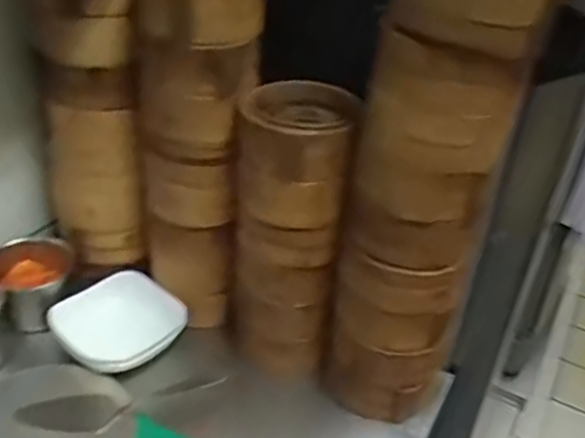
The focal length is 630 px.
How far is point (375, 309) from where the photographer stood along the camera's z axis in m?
0.711

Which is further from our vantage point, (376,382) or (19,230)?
(19,230)

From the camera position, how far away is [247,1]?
69.2cm

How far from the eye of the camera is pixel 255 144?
712 mm

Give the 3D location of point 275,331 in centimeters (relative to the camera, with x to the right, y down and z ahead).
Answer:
(-2.3, 14.8, 82.7)

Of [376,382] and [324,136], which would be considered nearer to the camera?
[324,136]

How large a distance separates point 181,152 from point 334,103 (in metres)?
0.193

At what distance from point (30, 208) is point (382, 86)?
1.805ft

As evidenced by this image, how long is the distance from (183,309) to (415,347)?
1.096ft

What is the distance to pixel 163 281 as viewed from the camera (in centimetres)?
91.0

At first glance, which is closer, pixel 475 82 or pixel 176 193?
pixel 475 82

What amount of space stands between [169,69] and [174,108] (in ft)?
0.152

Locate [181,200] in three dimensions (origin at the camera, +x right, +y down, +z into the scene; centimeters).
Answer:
(-13.6, -2.3, 77.1)

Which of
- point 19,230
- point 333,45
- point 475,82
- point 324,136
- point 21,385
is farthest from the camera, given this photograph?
point 19,230

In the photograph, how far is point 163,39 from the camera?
68.7 cm

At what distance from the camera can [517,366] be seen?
67.13 inches

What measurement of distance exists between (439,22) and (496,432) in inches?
59.58

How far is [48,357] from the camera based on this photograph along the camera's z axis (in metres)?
0.872

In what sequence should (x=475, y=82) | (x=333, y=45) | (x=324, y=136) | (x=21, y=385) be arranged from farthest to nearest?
(x=21, y=385), (x=333, y=45), (x=324, y=136), (x=475, y=82)

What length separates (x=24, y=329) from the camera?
866mm

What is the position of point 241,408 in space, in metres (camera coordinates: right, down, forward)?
(-0.065, 0.242, 0.796)

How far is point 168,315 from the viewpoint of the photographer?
33.88 inches
